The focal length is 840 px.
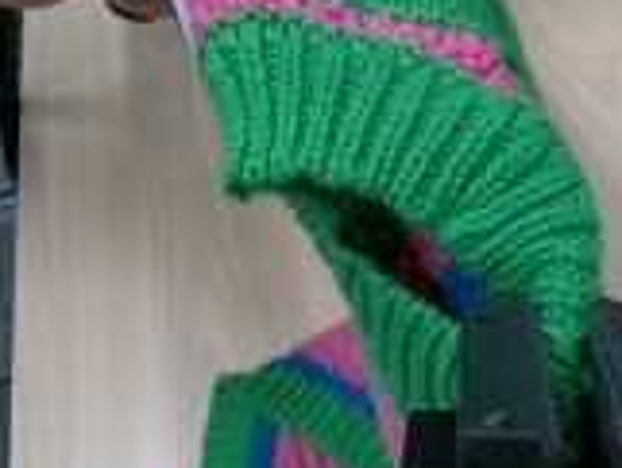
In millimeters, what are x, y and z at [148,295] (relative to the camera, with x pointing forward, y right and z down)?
(317, -56, 23)

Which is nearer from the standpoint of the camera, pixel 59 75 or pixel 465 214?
pixel 465 214

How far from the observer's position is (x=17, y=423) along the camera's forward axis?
0.298 meters

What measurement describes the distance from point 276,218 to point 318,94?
20.1 centimetres

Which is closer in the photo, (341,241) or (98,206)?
(341,241)

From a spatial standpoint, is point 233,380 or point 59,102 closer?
point 233,380

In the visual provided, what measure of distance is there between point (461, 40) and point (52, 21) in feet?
1.190

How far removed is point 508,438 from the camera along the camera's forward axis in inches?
2.78

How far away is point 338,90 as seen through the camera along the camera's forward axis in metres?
0.124

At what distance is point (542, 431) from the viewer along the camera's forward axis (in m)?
0.071

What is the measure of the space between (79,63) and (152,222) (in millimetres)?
124

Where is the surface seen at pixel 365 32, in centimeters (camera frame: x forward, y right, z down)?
(13.1, 0.9, -3.0)

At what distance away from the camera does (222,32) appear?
126 mm

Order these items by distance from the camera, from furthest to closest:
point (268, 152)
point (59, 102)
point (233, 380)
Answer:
point (59, 102)
point (233, 380)
point (268, 152)

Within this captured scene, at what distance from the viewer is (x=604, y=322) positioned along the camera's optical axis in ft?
0.312

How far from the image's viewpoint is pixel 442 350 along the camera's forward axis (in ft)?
0.367

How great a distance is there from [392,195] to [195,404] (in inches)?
7.00

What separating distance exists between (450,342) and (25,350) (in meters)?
0.240

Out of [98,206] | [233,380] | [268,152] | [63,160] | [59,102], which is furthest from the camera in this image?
[59,102]

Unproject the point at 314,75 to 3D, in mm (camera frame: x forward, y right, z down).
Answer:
(124, 1, -22)

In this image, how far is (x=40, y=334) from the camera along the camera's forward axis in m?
0.321

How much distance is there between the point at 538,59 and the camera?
1.105 ft

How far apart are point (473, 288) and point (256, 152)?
1.41 inches
